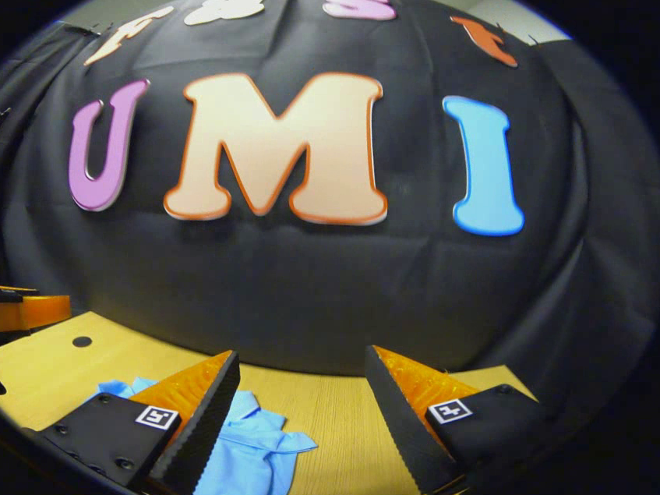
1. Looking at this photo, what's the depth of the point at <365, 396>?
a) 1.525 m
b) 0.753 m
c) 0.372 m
c
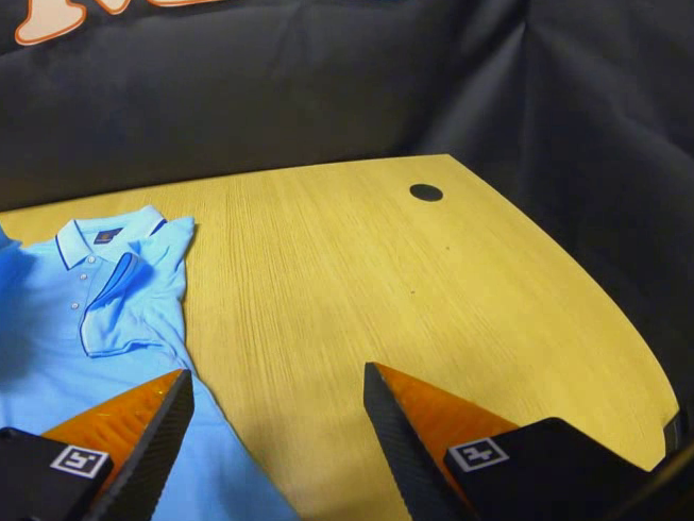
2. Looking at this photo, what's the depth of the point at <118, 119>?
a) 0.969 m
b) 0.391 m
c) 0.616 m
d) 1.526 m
b
